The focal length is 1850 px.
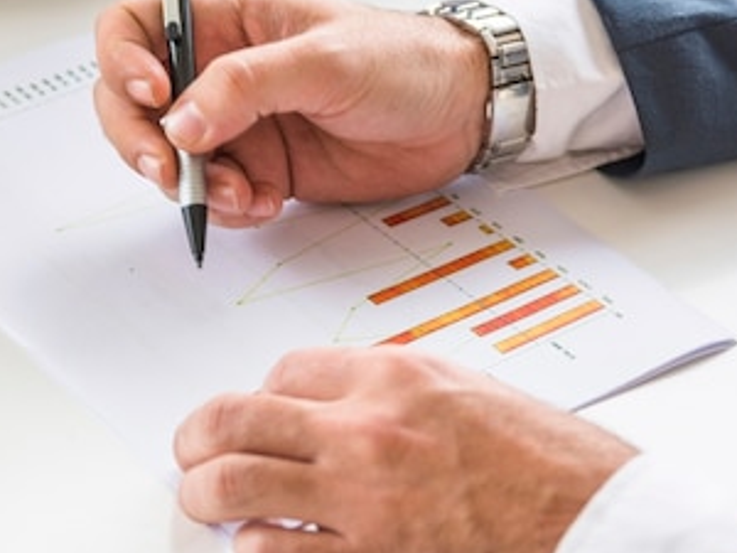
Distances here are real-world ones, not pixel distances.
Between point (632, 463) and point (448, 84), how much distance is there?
0.33 m

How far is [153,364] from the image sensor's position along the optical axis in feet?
3.07

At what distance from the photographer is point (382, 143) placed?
1.07m

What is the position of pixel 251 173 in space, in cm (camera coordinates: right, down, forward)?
(-7, -6, 107)

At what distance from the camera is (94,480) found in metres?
0.86

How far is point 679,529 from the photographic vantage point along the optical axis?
0.79 metres

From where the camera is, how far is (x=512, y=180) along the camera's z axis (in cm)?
112

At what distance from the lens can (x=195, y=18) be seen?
3.59 feet

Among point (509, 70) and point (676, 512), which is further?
point (509, 70)

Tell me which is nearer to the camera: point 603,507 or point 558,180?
point 603,507

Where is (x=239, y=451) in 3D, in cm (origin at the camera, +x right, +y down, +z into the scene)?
(-6, 8, 83)

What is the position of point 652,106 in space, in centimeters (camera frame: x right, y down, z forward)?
(17, -10, 111)

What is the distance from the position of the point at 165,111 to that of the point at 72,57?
214 millimetres

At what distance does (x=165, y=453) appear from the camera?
878mm

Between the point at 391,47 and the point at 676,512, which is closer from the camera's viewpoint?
the point at 676,512

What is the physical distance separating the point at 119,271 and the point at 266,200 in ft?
0.31

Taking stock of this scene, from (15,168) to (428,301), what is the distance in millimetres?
280

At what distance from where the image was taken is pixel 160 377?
0.93 metres

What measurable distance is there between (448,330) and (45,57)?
1.35 feet

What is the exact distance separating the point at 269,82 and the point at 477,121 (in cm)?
16

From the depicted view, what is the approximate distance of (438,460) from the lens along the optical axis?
32.1 inches
